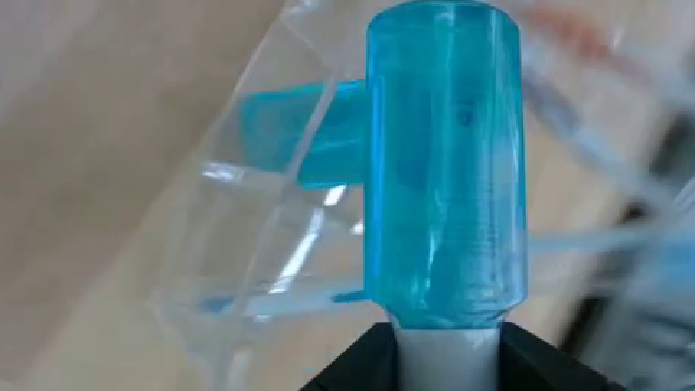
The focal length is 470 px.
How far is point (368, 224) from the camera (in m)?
0.097
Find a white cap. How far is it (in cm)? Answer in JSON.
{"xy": [447, 358], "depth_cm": 8.7}
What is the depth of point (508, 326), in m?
0.101
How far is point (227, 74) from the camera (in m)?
0.175
